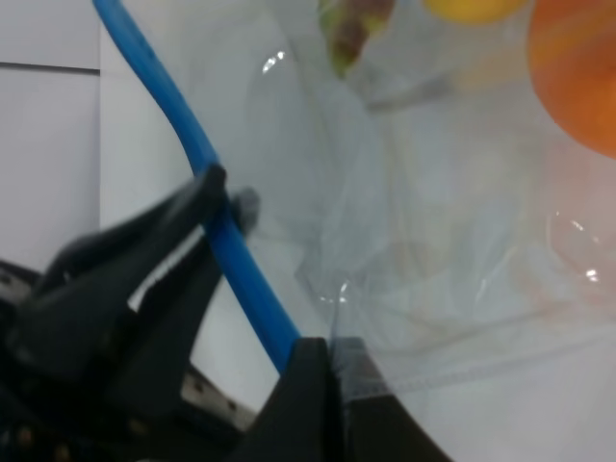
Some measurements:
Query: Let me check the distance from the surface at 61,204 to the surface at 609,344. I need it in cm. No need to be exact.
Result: 64 centimeters
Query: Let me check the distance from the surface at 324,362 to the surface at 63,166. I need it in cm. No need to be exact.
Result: 67 centimeters
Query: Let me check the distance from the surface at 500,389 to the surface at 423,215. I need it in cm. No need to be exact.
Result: 10 centimeters
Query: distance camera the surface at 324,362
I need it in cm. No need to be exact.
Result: 10 centimeters
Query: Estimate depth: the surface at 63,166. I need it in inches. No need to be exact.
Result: 28 inches
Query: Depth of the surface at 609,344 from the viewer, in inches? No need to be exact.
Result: 10 inches
